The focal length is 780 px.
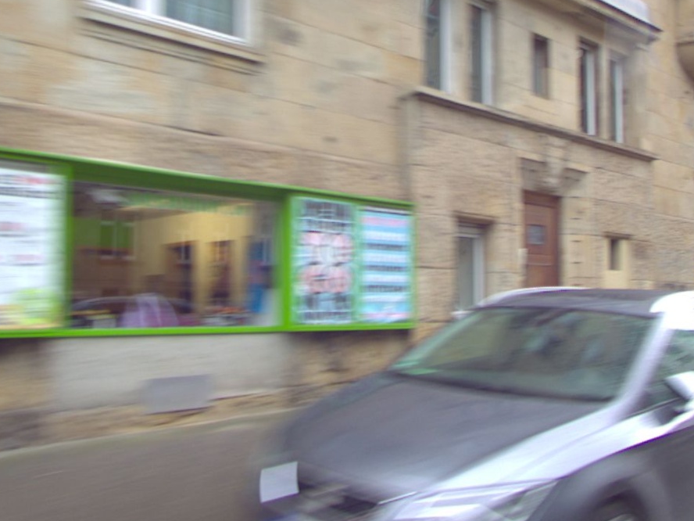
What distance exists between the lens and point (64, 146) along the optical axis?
629cm

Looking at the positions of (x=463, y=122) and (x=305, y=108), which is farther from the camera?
(x=463, y=122)

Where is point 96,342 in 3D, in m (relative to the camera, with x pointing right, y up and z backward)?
(-2.12, -0.66, -6.44)

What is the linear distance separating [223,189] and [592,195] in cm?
655

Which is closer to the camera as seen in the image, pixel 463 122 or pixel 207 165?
pixel 207 165

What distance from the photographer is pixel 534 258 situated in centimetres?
1128

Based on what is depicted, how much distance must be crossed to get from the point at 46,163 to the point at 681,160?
11.8 meters

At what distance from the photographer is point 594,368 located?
19.1ft

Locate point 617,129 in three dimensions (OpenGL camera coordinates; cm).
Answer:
(456, 213, -1342)

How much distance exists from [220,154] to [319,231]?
134 centimetres

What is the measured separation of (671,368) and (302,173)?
449 centimetres

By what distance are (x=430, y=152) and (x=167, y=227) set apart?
429cm

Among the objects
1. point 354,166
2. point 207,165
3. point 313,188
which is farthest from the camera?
point 354,166

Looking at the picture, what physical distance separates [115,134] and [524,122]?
19.8 ft

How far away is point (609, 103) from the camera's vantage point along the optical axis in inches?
500

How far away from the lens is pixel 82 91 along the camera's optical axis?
651 cm

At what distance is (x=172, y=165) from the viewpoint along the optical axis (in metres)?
7.00

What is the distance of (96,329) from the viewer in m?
6.43

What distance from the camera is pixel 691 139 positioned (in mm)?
14539

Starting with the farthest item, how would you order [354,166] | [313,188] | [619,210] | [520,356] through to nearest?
1. [619,210]
2. [354,166]
3. [313,188]
4. [520,356]

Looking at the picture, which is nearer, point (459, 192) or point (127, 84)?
point (127, 84)

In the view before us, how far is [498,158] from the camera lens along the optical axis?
1026 centimetres

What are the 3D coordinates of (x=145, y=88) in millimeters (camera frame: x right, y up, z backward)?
(-1823, 1490, -6926)
